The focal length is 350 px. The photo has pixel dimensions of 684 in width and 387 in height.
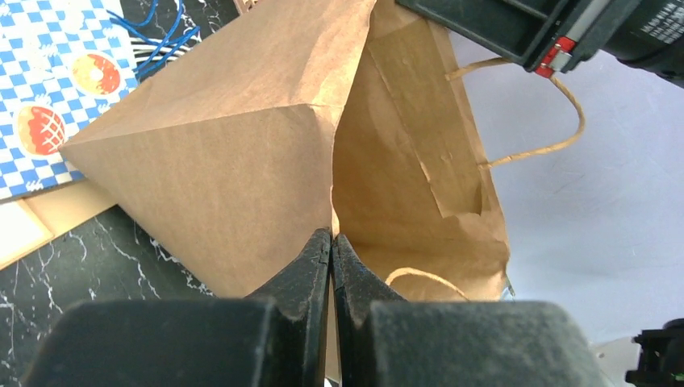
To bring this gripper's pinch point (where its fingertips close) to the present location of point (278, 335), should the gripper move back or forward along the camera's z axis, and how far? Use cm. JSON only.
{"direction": "back", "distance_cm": 11.0}

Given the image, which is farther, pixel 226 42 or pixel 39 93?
pixel 39 93

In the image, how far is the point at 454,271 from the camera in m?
0.270

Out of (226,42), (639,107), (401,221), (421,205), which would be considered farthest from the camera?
(639,107)

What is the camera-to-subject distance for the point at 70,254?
1.171ft

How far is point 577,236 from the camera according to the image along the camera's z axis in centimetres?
63.7

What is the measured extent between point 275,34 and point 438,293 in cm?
21.3

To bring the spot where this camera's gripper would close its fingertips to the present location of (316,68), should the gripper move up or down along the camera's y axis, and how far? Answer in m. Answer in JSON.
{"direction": "up", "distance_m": 0.070}

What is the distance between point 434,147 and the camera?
244mm

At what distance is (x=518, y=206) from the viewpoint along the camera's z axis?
27.28 inches

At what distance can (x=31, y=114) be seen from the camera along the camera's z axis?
339 mm

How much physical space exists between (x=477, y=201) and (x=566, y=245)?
544 mm

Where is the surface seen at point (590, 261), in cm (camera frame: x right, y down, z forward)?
(47.5, 12.0, 64.1)

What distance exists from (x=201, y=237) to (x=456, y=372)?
219 mm

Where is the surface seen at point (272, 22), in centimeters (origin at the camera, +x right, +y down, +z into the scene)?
(-3.4, -9.4, 18.7)

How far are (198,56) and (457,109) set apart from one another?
0.567 feet

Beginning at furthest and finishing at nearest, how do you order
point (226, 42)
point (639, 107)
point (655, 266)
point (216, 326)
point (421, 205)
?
point (655, 266) > point (639, 107) > point (421, 205) > point (226, 42) > point (216, 326)

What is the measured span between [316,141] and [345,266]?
0.172ft

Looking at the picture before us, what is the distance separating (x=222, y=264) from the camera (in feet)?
0.732

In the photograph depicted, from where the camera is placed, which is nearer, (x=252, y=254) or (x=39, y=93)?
(x=252, y=254)

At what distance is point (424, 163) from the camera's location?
254mm

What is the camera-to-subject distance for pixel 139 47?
42.1 cm

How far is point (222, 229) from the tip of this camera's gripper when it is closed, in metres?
0.082

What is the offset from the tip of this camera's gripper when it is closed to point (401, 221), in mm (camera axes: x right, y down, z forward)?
(58, 3, 146)

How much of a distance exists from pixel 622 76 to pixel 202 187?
600mm

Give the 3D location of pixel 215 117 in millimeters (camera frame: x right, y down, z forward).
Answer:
(-56, -37, 163)

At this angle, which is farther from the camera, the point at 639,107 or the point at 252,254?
the point at 639,107
